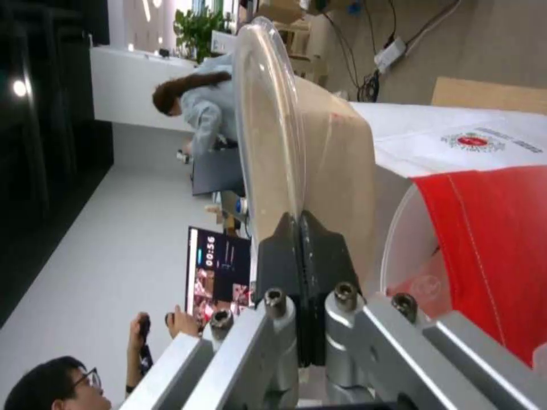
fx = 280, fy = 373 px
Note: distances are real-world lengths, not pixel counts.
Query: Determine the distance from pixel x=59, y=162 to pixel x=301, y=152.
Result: Just about 563.8 centimeters.
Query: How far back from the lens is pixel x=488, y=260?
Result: Roughly 14.9 centimeters.
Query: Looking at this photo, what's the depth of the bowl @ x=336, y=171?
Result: The depth is 16.3 centimeters.
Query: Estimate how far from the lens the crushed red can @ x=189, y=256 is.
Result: I don't see the crushed red can anywhere in the frame.
